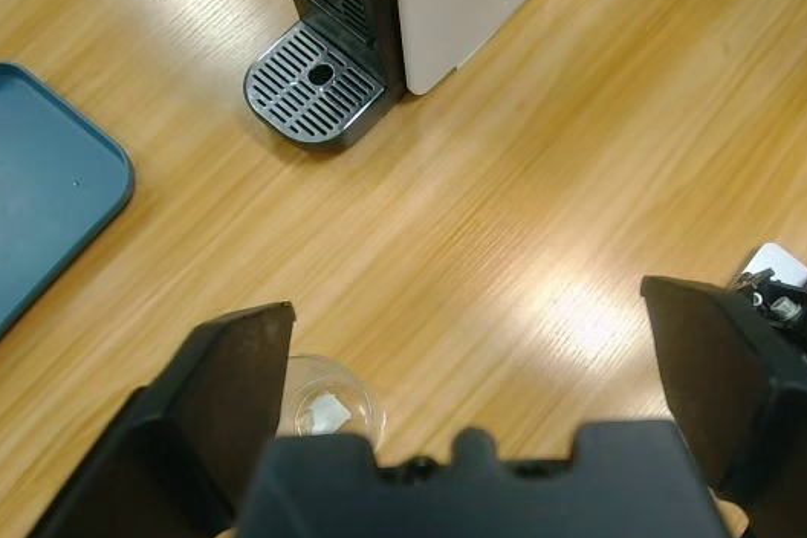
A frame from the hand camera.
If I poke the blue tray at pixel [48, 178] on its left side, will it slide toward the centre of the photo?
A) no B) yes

B)

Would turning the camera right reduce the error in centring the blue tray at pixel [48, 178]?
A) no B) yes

A)

